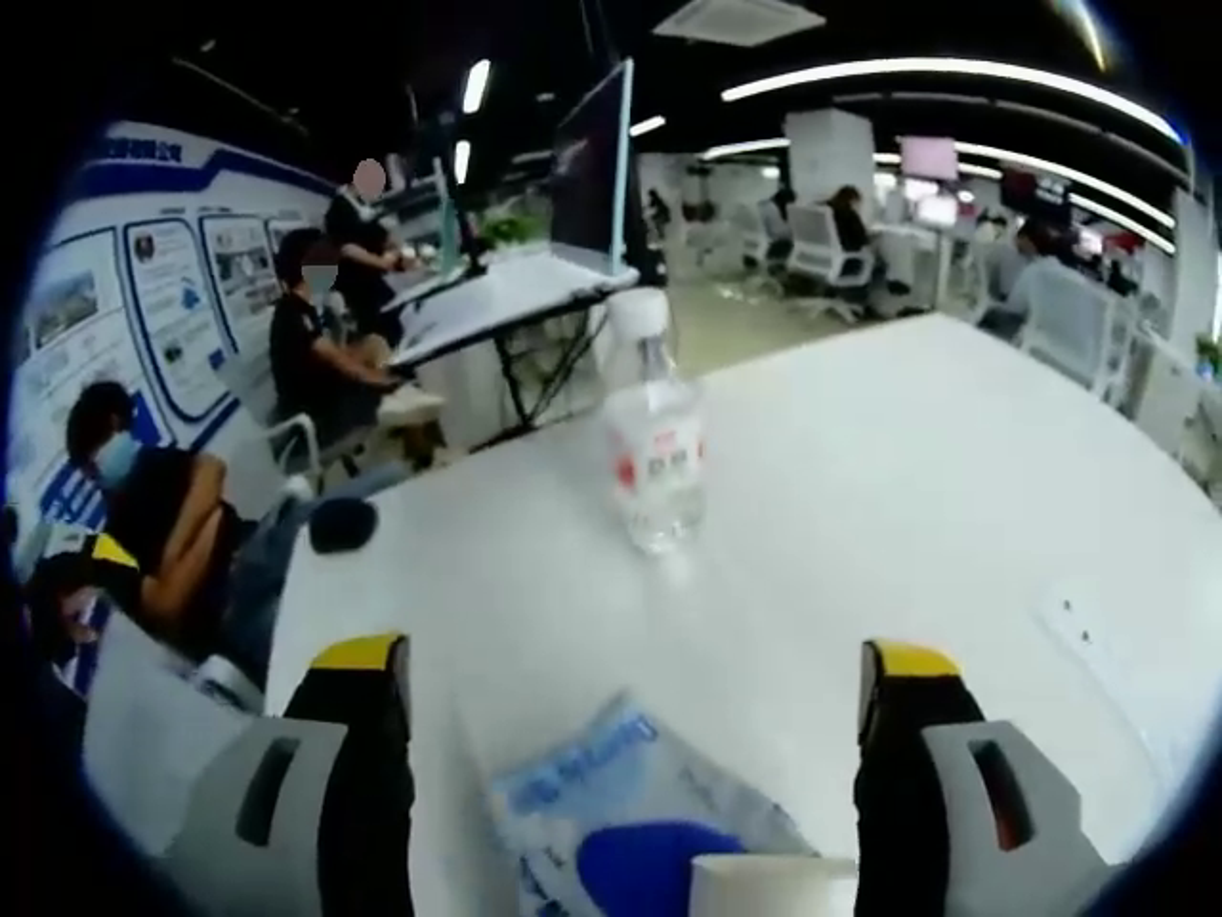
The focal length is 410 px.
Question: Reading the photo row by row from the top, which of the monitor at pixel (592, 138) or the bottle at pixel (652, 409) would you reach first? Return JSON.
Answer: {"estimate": "the monitor"}

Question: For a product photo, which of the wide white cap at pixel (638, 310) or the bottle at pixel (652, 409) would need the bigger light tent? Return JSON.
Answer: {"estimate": "the bottle"}

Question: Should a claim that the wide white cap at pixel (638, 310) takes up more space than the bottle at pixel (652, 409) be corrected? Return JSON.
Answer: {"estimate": "yes"}

